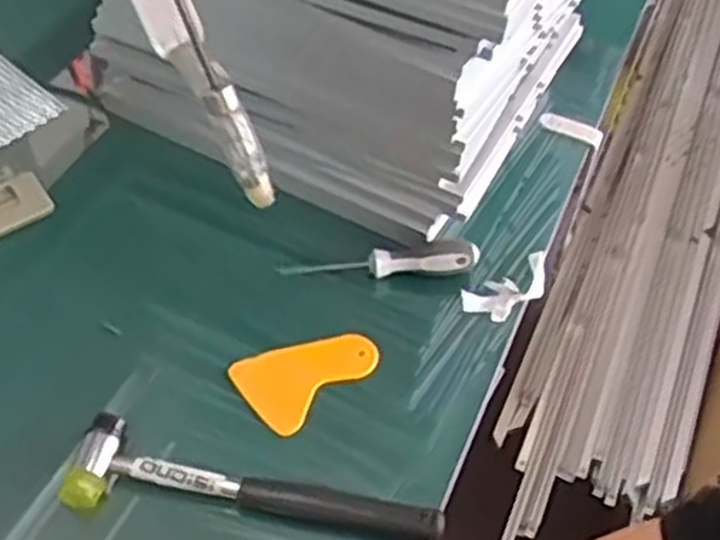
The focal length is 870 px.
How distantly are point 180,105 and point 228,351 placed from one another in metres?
0.304

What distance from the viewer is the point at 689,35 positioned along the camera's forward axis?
50.74 inches

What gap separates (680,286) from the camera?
94.2cm

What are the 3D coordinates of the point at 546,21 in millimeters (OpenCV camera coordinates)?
(148, -198, 691)

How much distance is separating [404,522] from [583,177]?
0.452 meters

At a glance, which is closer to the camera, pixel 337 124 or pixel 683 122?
pixel 337 124

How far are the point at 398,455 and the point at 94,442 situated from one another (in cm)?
42.5

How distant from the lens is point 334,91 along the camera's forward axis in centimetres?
67.2

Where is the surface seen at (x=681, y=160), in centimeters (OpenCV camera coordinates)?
(37.2, -12.7, 100.2)

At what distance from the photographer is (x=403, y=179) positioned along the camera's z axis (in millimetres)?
687

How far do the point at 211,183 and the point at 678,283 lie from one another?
1.678 ft

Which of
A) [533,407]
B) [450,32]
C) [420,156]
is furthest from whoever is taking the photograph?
[533,407]

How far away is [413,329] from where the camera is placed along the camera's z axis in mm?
816

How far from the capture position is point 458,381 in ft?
3.094

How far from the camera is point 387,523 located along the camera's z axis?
0.561 metres

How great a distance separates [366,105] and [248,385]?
226mm

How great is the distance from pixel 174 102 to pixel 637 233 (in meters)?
0.531

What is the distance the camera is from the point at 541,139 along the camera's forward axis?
2.735 feet

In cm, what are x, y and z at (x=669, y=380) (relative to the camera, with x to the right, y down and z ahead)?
(31.7, 11.3, 88.7)

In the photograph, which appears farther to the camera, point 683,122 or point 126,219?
point 683,122

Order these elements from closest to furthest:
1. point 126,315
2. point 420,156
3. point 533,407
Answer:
point 420,156
point 533,407
point 126,315

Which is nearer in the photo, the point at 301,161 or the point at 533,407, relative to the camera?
the point at 301,161

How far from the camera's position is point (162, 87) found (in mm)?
766
